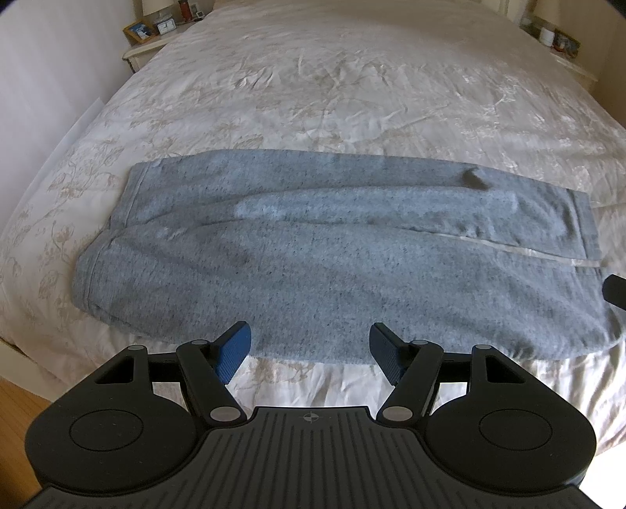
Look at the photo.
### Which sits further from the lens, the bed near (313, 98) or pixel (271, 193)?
bed near (313, 98)

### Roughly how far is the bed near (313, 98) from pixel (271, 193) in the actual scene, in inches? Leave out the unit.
10.7

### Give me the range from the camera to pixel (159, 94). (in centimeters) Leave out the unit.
58.0

